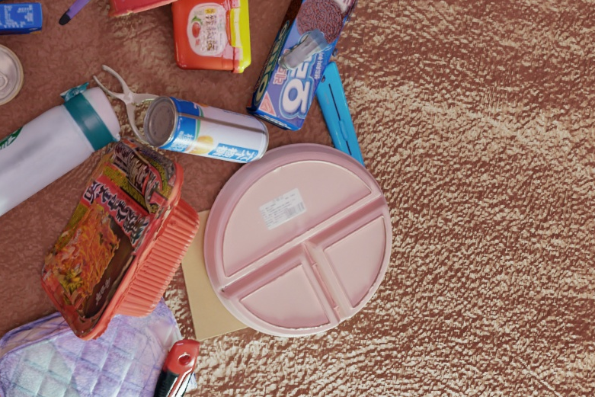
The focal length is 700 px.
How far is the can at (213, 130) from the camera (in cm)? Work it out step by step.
Opposite edges: (143, 118), (268, 145)
Physical size ~ 13.4 cm
Size in the image = sqrt((268 - 143)**2 + (145 - 118)**2) = 128 px
Depth = focal length * physical size / size in the image = 700 * 13.4 / 128 = 73.3 cm
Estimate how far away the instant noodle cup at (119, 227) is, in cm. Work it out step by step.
Opposite edges: (174, 161), (76, 336)
Physical size ~ 20.1 cm
Size in the image = sqrt((174 - 76)**2 + (336 - 161)**2) = 201 px
Depth = focal length * physical size / size in the image = 700 * 20.1 / 201 = 70.0 cm
